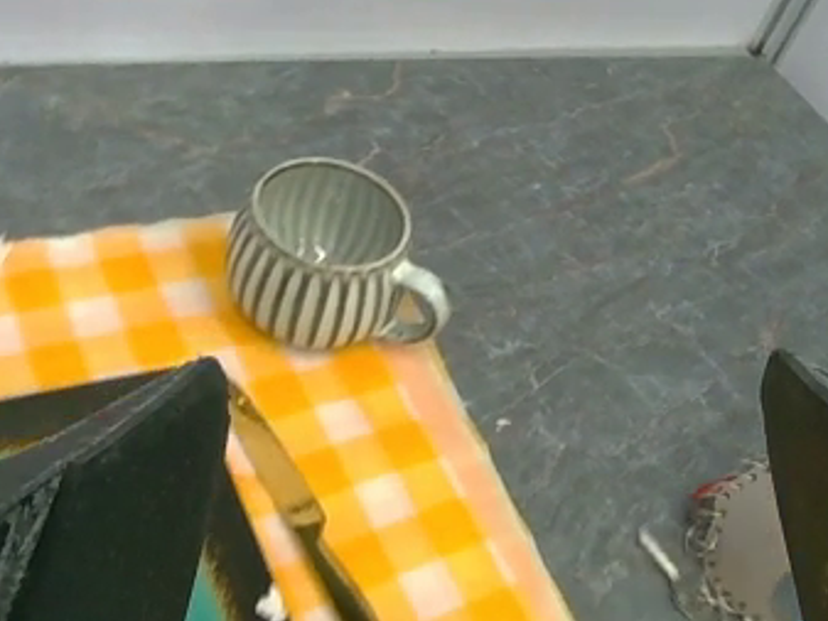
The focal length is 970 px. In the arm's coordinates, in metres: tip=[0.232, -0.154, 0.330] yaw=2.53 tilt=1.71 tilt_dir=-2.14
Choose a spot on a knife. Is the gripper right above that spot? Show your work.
Knife: pixel (271, 460)
Going straight down, the gripper lands: below the picture
Offset right in the picture: about -0.024 m
Offset up in the picture: about 0.196 m
Picture right, in the arm's axes = (cos(yaw), sin(yaw)) = (cos(2.53), sin(2.53)) = (-0.819, 0.574)
Picture up, in the arm's axes = (-sin(yaw), cos(yaw)) = (-0.574, -0.819)
Move = offset right * picture right + offset up * picture up = -0.024 * (-0.819, 0.574) + 0.196 * (-0.574, -0.819) = (-0.093, -0.174) m
New position = tip + move = (0.232, -0.154) + (-0.093, -0.174) = (0.139, -0.328) m
Distance to move = sqrt((-0.093)^2 + (-0.174)^2) = 0.197 m
Lined up (within 0.02 m)? 0.197 >= 0.02, so no
